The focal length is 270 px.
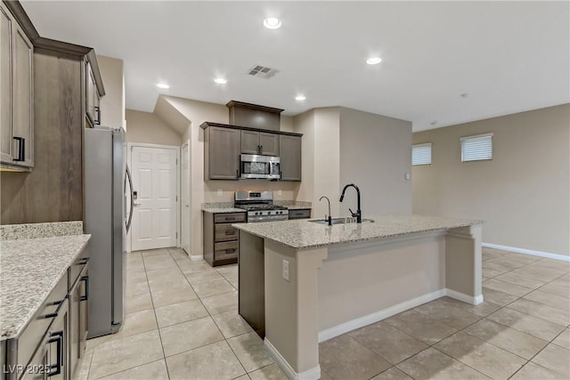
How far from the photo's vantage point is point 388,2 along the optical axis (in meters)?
2.19

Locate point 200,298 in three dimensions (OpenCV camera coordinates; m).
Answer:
(-0.98, 1.26, 3.09)

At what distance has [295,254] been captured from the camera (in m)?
1.76

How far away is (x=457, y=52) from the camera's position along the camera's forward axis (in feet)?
9.86

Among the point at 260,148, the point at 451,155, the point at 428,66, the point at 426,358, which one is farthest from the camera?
the point at 451,155

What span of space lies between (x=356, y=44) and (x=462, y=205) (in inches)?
199

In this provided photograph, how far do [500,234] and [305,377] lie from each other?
226 inches

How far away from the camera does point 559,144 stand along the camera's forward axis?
4754 mm

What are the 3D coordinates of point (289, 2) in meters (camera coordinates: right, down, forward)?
(0.04, -1.55, 2.19)

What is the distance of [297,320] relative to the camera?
1.75 meters

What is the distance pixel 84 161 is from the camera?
2197 millimetres

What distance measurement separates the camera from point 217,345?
2.18 meters

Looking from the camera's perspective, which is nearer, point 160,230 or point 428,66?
point 428,66

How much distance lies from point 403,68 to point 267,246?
2889mm

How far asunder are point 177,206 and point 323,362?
14.7 ft

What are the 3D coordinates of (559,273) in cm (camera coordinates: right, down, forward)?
(414, 126, 400)

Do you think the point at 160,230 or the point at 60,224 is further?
the point at 160,230

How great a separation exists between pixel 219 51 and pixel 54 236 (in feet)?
7.79

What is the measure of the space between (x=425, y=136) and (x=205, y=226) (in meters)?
5.92

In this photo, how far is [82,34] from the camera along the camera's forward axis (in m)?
2.62

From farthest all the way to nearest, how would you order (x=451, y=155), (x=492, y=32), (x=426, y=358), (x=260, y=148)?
1. (x=451, y=155)
2. (x=260, y=148)
3. (x=492, y=32)
4. (x=426, y=358)

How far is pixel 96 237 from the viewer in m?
2.25

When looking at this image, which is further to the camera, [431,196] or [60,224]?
[431,196]
